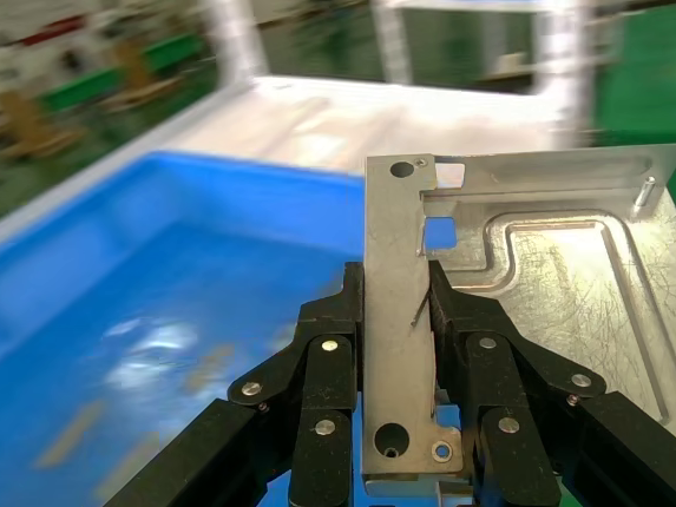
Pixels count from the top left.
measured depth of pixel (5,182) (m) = 2.94
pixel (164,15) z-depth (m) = 4.16
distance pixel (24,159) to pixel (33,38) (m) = 0.94
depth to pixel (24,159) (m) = 3.09
